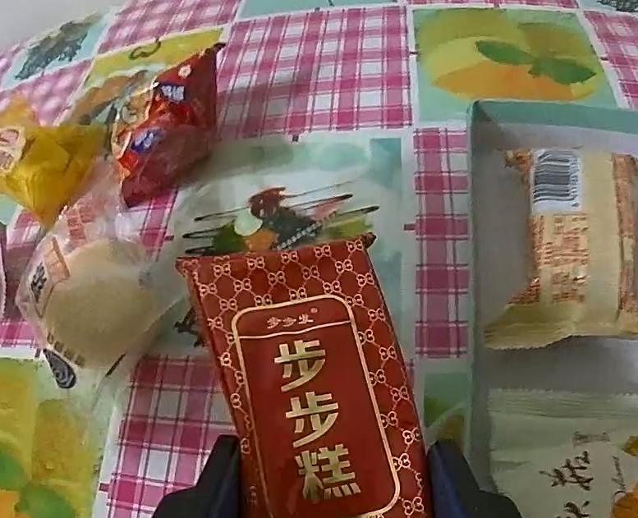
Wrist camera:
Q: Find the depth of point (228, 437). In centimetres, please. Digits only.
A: 11.2
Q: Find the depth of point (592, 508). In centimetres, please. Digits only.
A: 12.8
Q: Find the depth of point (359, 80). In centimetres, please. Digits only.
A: 28.0
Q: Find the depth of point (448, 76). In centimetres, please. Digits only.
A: 26.9
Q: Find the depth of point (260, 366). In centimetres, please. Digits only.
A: 12.3
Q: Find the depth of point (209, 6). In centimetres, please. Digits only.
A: 36.5
